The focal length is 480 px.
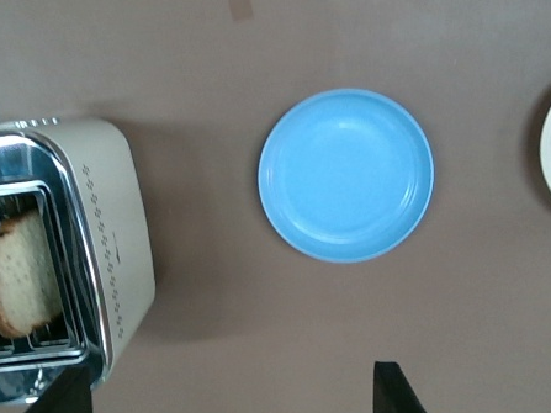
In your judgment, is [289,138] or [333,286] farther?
[333,286]

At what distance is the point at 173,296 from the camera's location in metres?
0.60

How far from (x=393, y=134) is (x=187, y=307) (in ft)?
1.08

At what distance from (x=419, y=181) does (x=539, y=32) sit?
0.21 m

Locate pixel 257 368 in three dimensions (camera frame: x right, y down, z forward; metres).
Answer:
(-0.024, 0.210, 0.628)

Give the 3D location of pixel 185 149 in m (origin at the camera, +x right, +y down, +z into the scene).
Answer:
(-0.107, -0.067, 0.562)

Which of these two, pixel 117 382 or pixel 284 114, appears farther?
pixel 117 382

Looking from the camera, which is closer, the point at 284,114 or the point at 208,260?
the point at 284,114

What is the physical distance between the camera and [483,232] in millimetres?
585

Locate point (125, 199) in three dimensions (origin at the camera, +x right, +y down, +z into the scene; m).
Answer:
(-0.159, -0.008, 0.502)

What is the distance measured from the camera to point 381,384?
0.458 ft

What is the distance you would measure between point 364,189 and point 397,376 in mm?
436

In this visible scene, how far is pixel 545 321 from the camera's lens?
611 mm

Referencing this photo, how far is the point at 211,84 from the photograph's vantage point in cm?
54.5

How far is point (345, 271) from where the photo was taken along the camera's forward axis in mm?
597

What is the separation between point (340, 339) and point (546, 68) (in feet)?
1.33

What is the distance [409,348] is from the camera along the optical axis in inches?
24.44

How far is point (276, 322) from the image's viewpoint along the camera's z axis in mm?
613

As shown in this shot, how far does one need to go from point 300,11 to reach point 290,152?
0.16 metres

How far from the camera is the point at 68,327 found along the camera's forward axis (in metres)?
0.42

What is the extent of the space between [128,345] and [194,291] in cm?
11.7
